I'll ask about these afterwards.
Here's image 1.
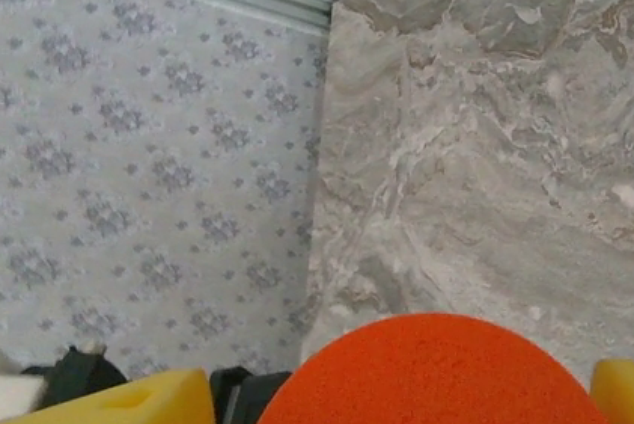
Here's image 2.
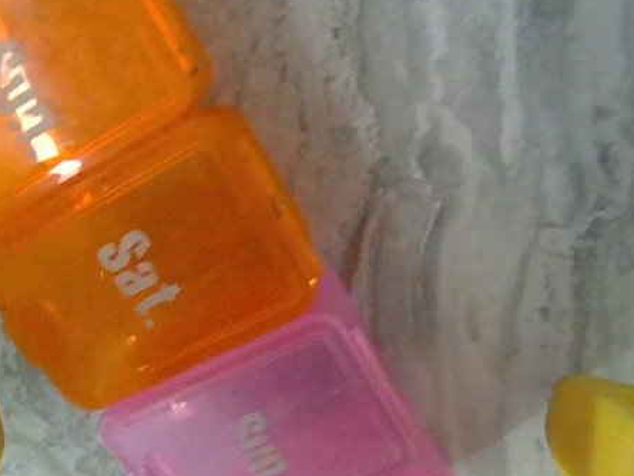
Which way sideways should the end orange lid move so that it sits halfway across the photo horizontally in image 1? left
